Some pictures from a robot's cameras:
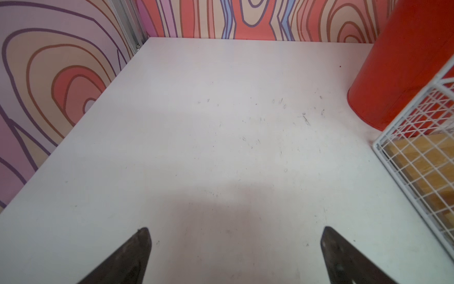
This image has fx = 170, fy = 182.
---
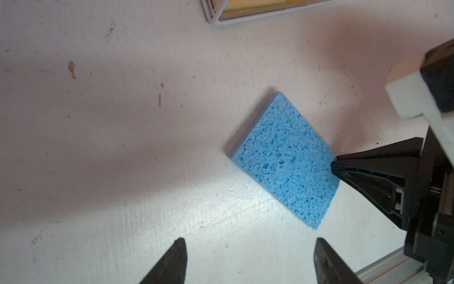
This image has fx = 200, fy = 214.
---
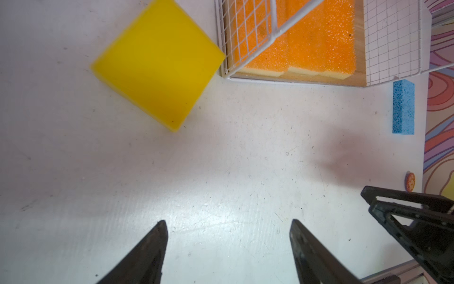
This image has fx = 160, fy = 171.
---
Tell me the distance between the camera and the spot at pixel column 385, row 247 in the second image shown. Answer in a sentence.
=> The spot at pixel column 385, row 247 in the second image shown is at a depth of 10.2 inches.
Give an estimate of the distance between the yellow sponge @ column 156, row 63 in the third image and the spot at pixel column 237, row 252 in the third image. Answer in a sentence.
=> The yellow sponge @ column 156, row 63 in the third image and the spot at pixel column 237, row 252 in the third image sit about 8.2 inches from each other.
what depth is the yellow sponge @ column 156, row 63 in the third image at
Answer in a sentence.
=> Seen from the camera, the yellow sponge @ column 156, row 63 in the third image lies at a depth of 5.1 inches.
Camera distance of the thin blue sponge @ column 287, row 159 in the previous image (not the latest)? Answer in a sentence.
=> The distance between the lens and the thin blue sponge @ column 287, row 159 in the previous image (not the latest) is 7.4 inches.
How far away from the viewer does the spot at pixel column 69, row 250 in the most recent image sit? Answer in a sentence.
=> The spot at pixel column 69, row 250 in the most recent image appears at a camera distance of 4.9 inches.
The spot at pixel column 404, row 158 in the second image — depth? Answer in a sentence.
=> Looking through the camera, the spot at pixel column 404, row 158 in the second image is about 5.9 inches away.
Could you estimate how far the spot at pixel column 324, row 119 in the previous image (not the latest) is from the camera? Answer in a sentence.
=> The spot at pixel column 324, row 119 in the previous image (not the latest) lies at roughly 8.5 inches from the camera.
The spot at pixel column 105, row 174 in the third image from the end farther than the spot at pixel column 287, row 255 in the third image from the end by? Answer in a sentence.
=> The spot at pixel column 105, row 174 in the third image from the end sits deeper in the scene than the spot at pixel column 287, row 255 in the third image from the end, by 2.3 inches.
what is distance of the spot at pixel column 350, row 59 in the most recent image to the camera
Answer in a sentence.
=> The spot at pixel column 350, row 59 in the most recent image sits 9.3 inches from the camera.
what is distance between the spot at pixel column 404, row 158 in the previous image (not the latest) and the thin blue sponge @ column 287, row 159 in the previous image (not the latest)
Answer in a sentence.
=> The direct distance between the spot at pixel column 404, row 158 in the previous image (not the latest) and the thin blue sponge @ column 287, row 159 in the previous image (not the latest) works out to 3.8 inches.
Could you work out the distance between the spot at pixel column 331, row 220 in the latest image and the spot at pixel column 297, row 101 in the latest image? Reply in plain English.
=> Straight-line distance, the spot at pixel column 331, row 220 in the latest image to the spot at pixel column 297, row 101 in the latest image: 8.0 inches.
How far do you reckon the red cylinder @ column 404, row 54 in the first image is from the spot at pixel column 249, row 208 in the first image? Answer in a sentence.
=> A string stretched from the red cylinder @ column 404, row 54 in the first image to the spot at pixel column 249, row 208 in the first image would measure 7.9 inches.
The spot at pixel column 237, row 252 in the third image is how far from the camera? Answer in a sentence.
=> Along the camera's viewing axis, the spot at pixel column 237, row 252 in the third image is 7.5 inches out.
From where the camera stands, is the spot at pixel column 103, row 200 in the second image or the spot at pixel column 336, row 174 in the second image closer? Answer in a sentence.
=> Between the spot at pixel column 103, row 200 in the second image and the spot at pixel column 336, row 174 in the second image, the one closer to the camera is the spot at pixel column 103, row 200 in the second image.
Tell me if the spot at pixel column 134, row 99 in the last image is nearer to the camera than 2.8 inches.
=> no
